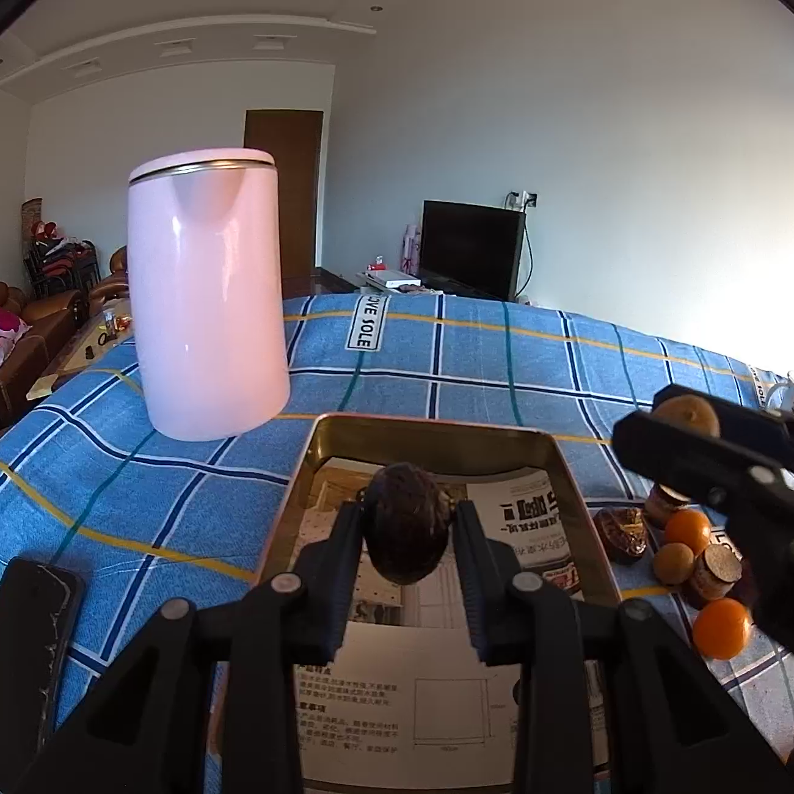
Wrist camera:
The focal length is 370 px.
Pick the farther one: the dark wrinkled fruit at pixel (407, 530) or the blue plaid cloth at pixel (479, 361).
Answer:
the blue plaid cloth
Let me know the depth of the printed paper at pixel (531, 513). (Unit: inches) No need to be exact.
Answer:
approximately 9 inches
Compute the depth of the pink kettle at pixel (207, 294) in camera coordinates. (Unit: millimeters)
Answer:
approximately 217 millimeters
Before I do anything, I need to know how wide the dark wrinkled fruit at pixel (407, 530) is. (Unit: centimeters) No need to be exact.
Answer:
approximately 3 centimeters
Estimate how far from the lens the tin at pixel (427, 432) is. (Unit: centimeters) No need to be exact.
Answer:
approximately 23 centimeters
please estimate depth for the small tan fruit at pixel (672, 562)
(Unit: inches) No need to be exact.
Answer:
approximately 7 inches
